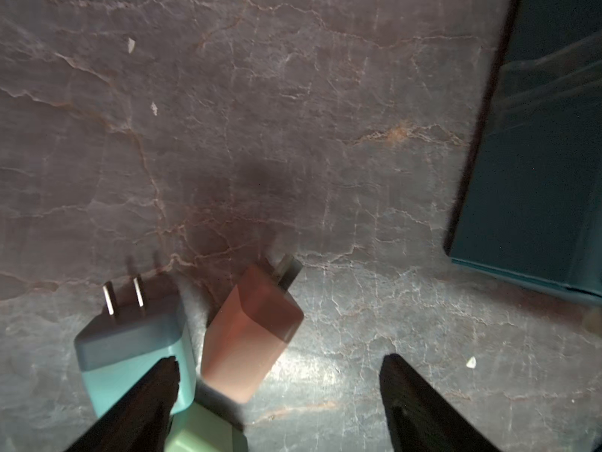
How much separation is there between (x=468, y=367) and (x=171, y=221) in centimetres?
23.1

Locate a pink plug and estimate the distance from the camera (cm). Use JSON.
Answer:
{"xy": [251, 332], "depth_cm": 10.6}

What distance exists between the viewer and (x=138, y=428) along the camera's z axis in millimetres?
66

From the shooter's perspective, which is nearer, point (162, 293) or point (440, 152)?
point (162, 293)

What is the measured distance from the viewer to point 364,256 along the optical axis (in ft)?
0.55

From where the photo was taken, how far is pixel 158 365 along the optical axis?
0.271 ft

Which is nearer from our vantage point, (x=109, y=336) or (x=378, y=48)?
(x=109, y=336)

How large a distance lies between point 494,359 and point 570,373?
89mm

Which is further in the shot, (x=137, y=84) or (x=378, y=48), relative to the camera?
(x=378, y=48)

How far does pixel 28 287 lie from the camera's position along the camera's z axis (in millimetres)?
110

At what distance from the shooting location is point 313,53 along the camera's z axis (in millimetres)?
146

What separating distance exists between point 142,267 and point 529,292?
0.913 ft

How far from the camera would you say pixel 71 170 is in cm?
11.2

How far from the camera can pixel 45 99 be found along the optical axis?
0.11m

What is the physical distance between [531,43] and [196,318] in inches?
9.81

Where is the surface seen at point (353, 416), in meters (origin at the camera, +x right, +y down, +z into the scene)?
(0.034, 0.119, 0.174)

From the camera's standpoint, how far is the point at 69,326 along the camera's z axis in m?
0.12

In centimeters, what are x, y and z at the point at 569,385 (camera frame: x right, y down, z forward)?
(23.0, 12.9, 24.2)
